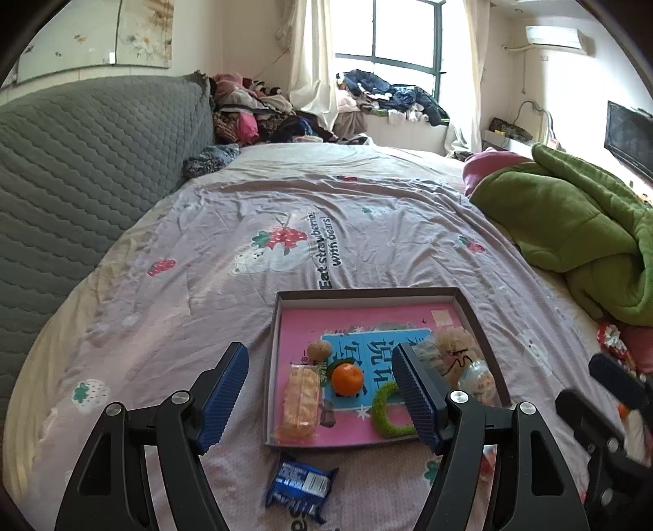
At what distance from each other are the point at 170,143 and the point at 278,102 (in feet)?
3.612

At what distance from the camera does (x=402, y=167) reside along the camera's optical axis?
1037 mm

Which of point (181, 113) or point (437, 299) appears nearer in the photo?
point (437, 299)

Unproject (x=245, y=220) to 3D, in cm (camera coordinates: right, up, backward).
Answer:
(-18.8, 14.6, -58.7)

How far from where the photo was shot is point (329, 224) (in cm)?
57.6

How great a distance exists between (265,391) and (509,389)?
0.338 metres

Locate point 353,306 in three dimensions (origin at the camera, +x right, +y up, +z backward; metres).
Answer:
(0.048, -0.042, -0.391)

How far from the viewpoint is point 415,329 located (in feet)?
1.182

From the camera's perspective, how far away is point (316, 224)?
575 millimetres

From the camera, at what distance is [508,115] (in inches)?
77.30

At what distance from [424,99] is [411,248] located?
265.2 centimetres

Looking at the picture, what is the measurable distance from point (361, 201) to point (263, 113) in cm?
137.8

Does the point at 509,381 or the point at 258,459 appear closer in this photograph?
the point at 258,459

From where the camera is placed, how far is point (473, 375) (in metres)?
0.234

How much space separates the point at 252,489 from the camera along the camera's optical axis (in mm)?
187

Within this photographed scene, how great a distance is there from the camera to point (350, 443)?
0.237m

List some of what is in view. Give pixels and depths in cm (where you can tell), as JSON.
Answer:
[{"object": "shallow box tray", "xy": [367, 293], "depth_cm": 38.8}, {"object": "walnut", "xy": [319, 351], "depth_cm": 30.3}, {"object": "blue snack packet", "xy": [300, 486], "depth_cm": 18.3}, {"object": "green ring", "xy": [387, 410]}, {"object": "pink strawberry-print sheet", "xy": [286, 228], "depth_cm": 55.8}, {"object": "wrapped biscuit", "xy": [301, 402], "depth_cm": 25.3}]

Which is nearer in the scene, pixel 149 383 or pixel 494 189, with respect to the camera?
pixel 149 383
